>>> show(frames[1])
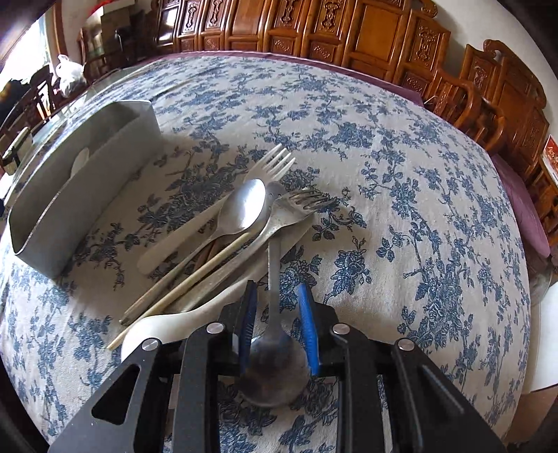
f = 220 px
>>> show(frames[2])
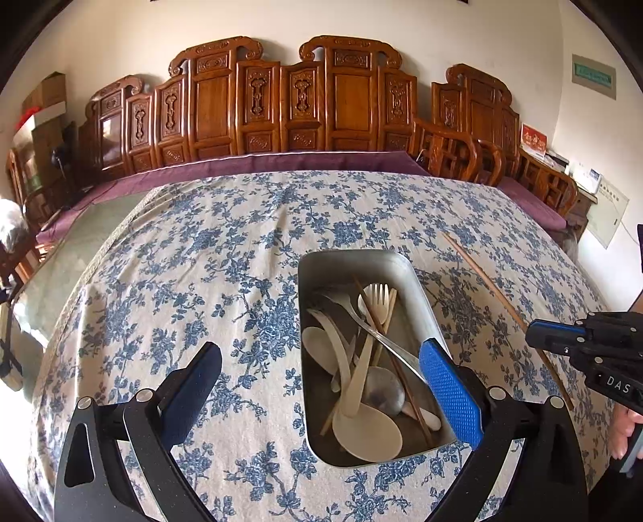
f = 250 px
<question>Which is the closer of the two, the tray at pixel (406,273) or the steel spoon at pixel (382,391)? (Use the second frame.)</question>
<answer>The steel spoon.</answer>
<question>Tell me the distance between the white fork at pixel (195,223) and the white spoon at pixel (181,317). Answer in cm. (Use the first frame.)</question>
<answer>7.2 centimeters.</answer>
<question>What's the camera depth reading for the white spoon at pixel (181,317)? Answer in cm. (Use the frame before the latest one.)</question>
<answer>10.2 centimeters.</answer>
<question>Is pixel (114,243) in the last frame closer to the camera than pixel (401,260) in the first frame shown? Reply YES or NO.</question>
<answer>NO.</answer>
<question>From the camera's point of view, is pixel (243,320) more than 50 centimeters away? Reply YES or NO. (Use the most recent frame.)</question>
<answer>NO.</answer>
